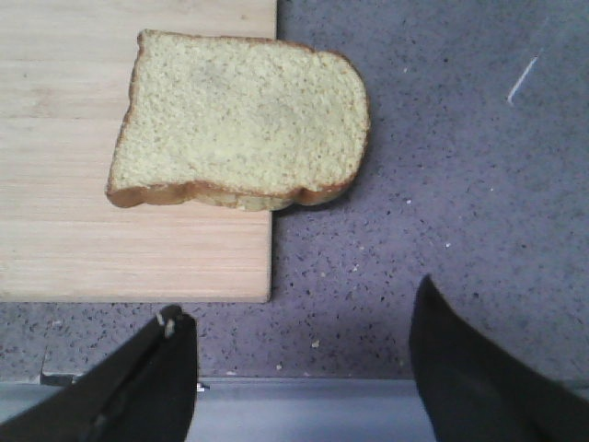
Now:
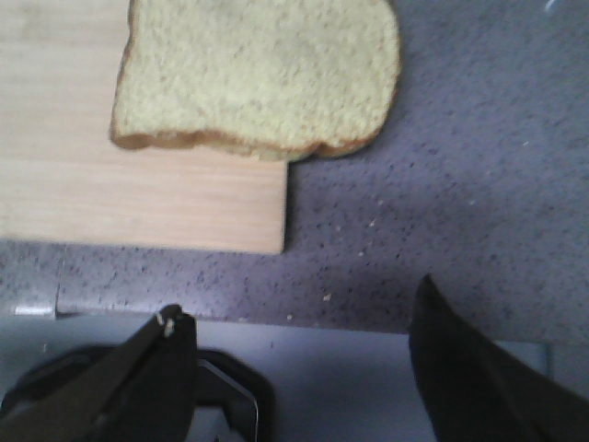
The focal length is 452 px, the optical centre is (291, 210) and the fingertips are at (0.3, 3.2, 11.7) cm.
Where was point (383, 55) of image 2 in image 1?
[354, 113]
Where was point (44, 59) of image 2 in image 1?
[51, 131]
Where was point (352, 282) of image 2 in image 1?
[340, 327]
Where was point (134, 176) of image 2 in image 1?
[128, 230]
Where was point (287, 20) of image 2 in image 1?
[269, 88]
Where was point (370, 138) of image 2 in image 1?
[346, 183]
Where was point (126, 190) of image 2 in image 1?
[119, 244]
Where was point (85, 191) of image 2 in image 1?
[79, 247]
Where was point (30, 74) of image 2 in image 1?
[37, 144]
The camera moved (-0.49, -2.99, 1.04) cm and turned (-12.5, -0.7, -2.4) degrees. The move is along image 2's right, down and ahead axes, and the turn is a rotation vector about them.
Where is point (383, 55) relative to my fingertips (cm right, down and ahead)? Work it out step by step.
In image 1: (354, 113)
Lens distortion: small
Without the rotation = (354, 113) rotated by (12.5, 0.7, 2.4) degrees = (371, 6)
Parallax in y = 6 − 55 = -49 px
Pixels from centre = 6 − 210 = -204 px
Depth = (focal length × move down − pixels from centre × move ahead) ÷ parallax = (452 × (-2.99) − (-204) × 1.04) ÷ (-49) = (-1351.48 − (-212.16)) ÷ (-49) = -1139.32 ÷ (-49) = 23.3 cm
Right of the camera = (x − centre x) × depth ÷ focal length = (383 − 291) × 23.3 ÷ 452 = 4.7 cm
Down from the camera = (y − centre y) × depth ÷ focal length = (55 − 210) × 23.3 ÷ 452 = -8.0 cm
From the fingertips = (right, down, depth) − fingertips = (4.7, -8.0, 23.3) − (0.3, 3.2, 11.7) = (4.4, -11.2, 11.6) cm
Would closing now pinch that exact spot? no
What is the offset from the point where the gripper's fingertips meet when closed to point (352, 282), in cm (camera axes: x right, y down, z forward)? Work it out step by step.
In image 1: (340, 327)
Lens distortion: small
Without the rotation = (340, 327) rotated by (12.5, 0.7, 2.4) degrees = (341, 228)
Parallax in y = 228 − 282 = -54 px
Pixels from centre = 228 − 210 = 18 px
Depth = (focal length × move down − pixels from centre × move ahead) ÷ parallax = (452 × (-2.99) − 18 × 1.04) ÷ (-54) = (-1351.48 − 18.72) ÷ (-54) = -1370.2 ÷ (-54) = 25.4 cm
Right of the camera = (x − centre x) × depth ÷ focal length = (352 − 291) × 25.4 ÷ 452 = 3.4 cm
Down from the camera = (y − centre y) × depth ÷ focal length = (282 − 210) × 25.4 ÷ 452 = 4.0 cm
From the fingertips = (right, down, depth) − fingertips = (3.4, 4.0, 25.4) − (0.3, 3.2, 11.7) = (3.1, 0.8, 13.7) cm
Would closing now pinch that exact spot? no
